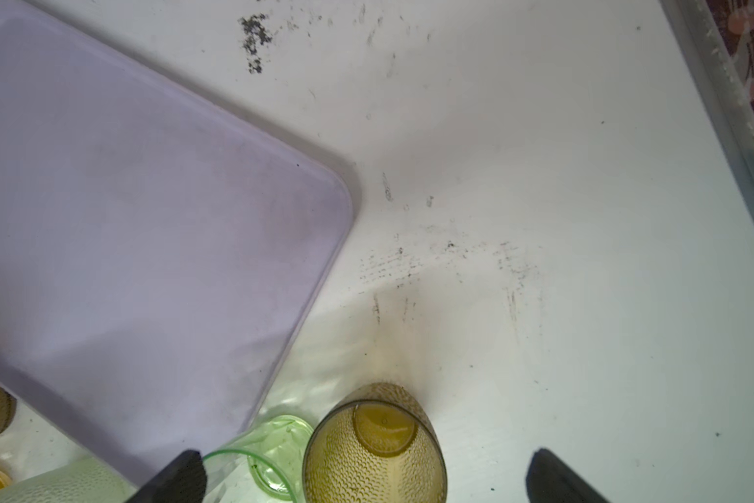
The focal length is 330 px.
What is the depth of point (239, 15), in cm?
27.1
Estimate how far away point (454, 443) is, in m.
0.236
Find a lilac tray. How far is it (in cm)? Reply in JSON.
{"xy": [121, 238], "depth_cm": 27.2}
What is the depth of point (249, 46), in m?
0.269
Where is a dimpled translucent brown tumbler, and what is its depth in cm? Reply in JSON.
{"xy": [373, 463], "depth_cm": 23.0}
